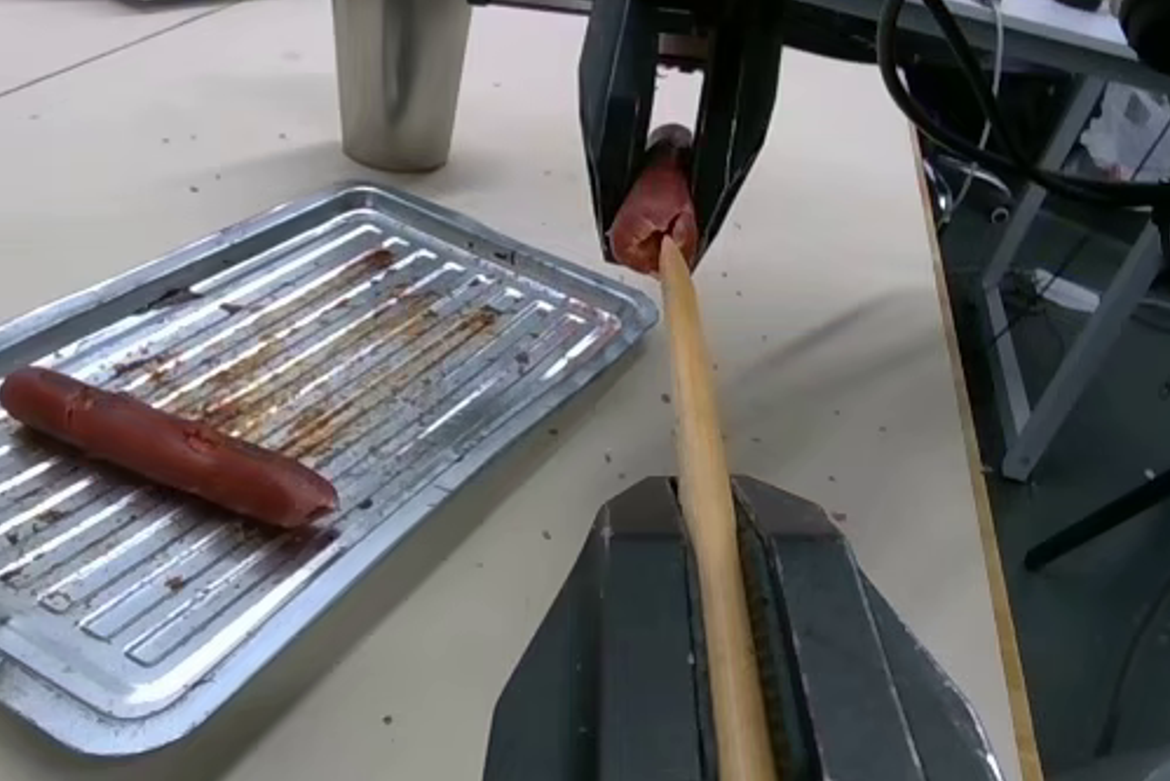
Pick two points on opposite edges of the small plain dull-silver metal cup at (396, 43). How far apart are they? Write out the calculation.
True span: about 5.4 cm
Endpoints: (337, 48), (465, 39)
Span in pixels = sqrt((465 - 337)^2 + (48 - 39)^2) = 128 px
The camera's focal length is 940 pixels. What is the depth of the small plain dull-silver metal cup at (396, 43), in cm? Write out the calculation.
Distance = focal length * true span / span in pixels = 940 * 5.4 / 128 = 39.7 cm
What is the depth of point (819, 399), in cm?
31.6
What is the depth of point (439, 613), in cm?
21.3
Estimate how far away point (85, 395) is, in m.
0.234
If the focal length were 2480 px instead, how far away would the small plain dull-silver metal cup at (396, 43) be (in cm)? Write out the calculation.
Distance = focal length * true span / span in pixels = 2480 * 5.4 / 128 = 104.6 cm
